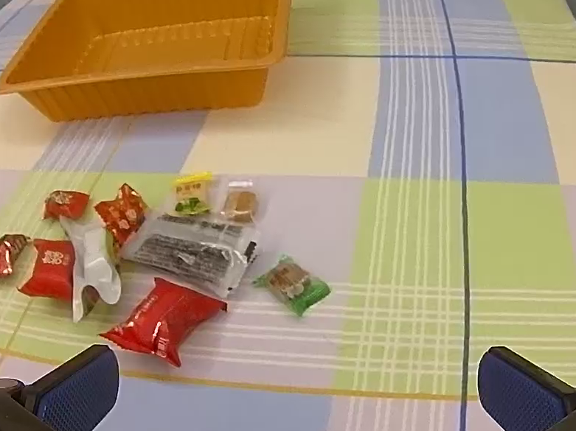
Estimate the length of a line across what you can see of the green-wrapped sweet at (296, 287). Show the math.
Actual size ≈ 3.5 cm
Endpoints: (271, 269), (316, 303)
Apparent size = √((316 - 271)² + (303 - 269)²) = 56 px
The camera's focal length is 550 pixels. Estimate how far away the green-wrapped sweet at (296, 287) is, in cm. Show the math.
Depth = focal length × actual size / apparent size = 550 × 3.5 / 56 = 34.4 cm
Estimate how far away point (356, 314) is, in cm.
33.4
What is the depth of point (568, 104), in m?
0.45
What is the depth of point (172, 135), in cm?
47.3
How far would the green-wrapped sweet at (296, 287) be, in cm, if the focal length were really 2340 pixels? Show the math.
Depth = focal length × actual size / apparent size = 2340 × 3.5 / 56 = 146.2 cm
